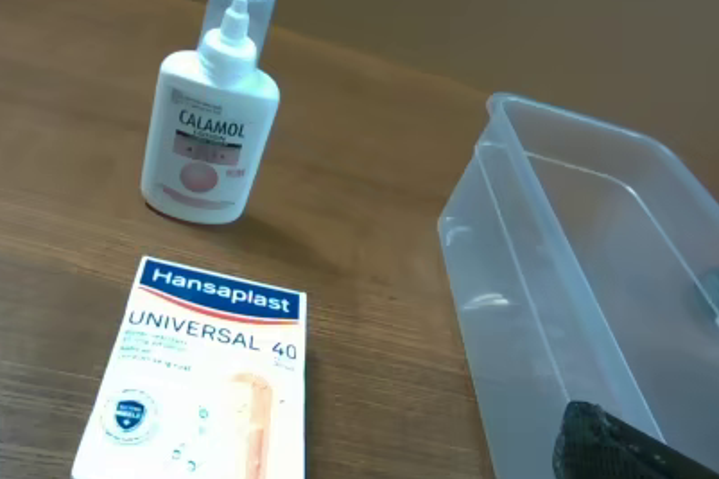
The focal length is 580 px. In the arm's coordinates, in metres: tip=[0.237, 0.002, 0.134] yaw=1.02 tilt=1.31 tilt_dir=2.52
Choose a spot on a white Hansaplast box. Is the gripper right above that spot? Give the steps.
White Hansaplast box: at (189, 472)
Going straight down, the gripper lands: below the picture
Offset right in the picture ≈ 0.001 m
Offset up in the picture ≈ 0.046 m
Picture right, in the arm's axes = (cos(yaw), sin(yaw)) = (cos(1.02), sin(1.02)) = (0.523, 0.852)
Picture up, in the arm's axes = (-sin(yaw), cos(yaw)) = (-0.852, 0.523)
Move = offset right × picture right + offset up × picture up = 0.001 × (0.523, 0.852) + 0.046 × (-0.852, 0.523) = (-0.039, 0.025) m
Goal = tip + move = (0.237, 0.002) + (-0.039, 0.025) = (0.198, 0.027) m
Distance to move = √((-0.039)² + 0.025²) = 0.046 m
Lined up (within 0.02 m)? 0.046 ≥ 0.02, so no
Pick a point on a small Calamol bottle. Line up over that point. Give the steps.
Small Calamol bottle: at (216, 95)
Going straight down, the gripper lands: below the picture
Offset right in the picture ≈ -0.015 m
Offset up in the picture ≈ 0.208 m
Picture right, in the arm's axes = (cos(yaw), sin(yaw)) = (cos(1.02), sin(1.02)) = (0.523, 0.852)
Picture up, in the arm's axes = (-sin(yaw), cos(yaw)) = (-0.852, 0.523)
Move = offset right × picture right + offset up × picture up = -0.015 × (0.523, 0.852) + 0.208 × (-0.852, 0.523) = (-0.185, 0.096) m
Goal = tip + move = (0.237, 0.002) + (-0.185, 0.096) = (0.052, 0.098) m
Distance to move = √((-0.185)² + 0.096²) = 0.208 m
Lined up to begin with (within 0.02 m)? 0.208 ≥ 0.02, so no
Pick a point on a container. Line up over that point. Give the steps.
Container: at (594, 248)
Going straight down, the gripper lands: below the picture
Offset right in the picture ≈ 0.260 m
Offset up in the picture ≈ 0.241 m
Picture right, in the arm's axes = (cos(yaw), sin(yaw)) = (cos(1.02), sin(1.02)) = (0.523, 0.852)
Picture up, in the arm's axes = (-sin(yaw), cos(yaw)) = (-0.852, 0.523)
Move = offset right × picture right + offset up × picture up = 0.260 × (0.523, 0.852) + 0.241 × (-0.852, 0.523) = (-0.069, 0.348) m
Goal = tip + move = (0.237, 0.002) + (-0.069, 0.348) = (0.168, 0.350) m
Distance to move = √((-0.069)² + 0.348²) = 0.355 m
Lined up to begin with (within 0.02 m)? 0.355 ≥ 0.02, so no
